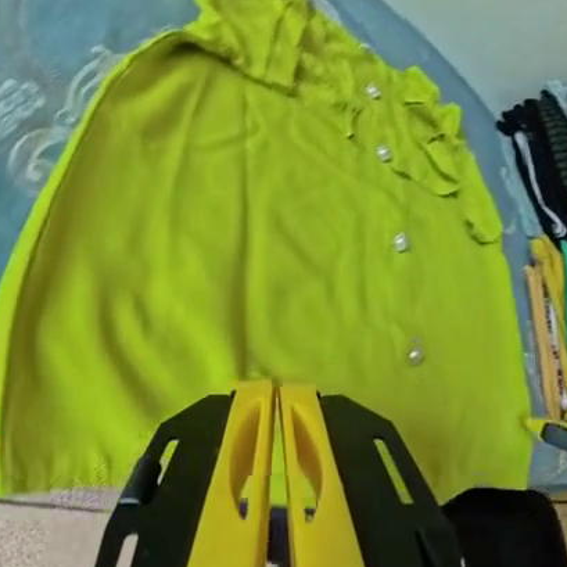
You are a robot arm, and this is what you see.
point 404,537 depth (meters) ... 0.064
farther target (point 129,509, point 393,70) ... point 393,70
point 25,289 z-depth (meters) ... 0.188
point 411,129 z-depth (meters) ... 0.582
